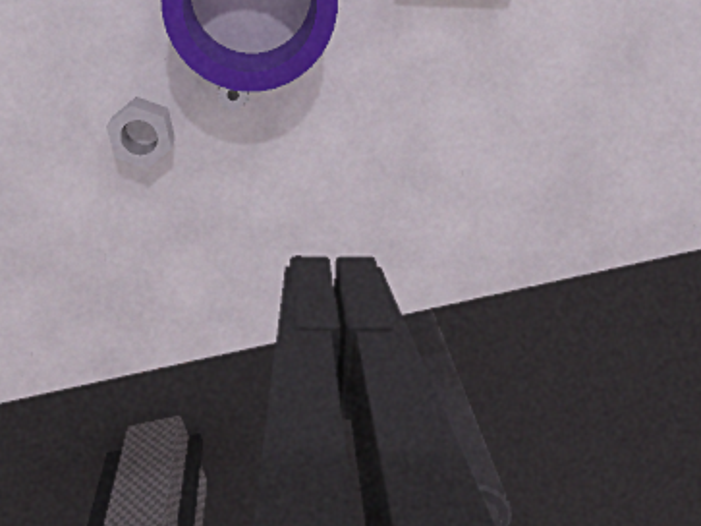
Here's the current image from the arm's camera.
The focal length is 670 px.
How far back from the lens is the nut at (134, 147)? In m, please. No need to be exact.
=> Its depth is about 0.43 m.
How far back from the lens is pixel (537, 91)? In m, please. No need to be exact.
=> Its depth is about 0.46 m.
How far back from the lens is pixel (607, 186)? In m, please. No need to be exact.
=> Its depth is about 0.50 m.
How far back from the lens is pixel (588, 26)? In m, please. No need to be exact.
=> Its depth is about 0.44 m.
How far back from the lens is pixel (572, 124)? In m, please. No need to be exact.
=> Its depth is about 0.47 m.
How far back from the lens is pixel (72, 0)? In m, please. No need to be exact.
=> Its depth is about 0.39 m.
